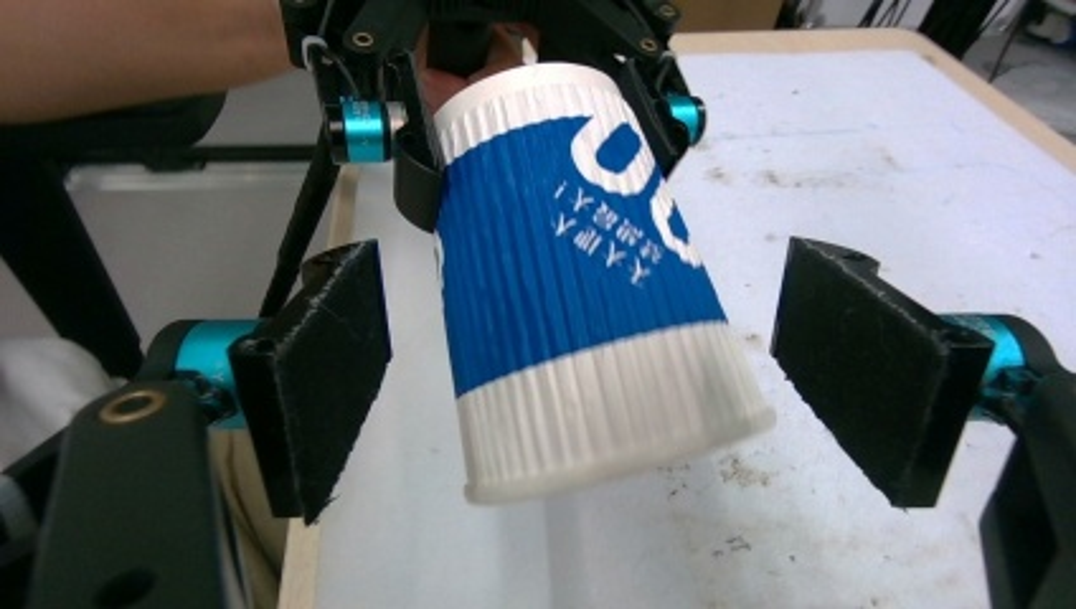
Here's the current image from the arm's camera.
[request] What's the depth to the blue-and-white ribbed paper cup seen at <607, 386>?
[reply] 10.0cm
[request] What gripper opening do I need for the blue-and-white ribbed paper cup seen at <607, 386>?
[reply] 5.3cm
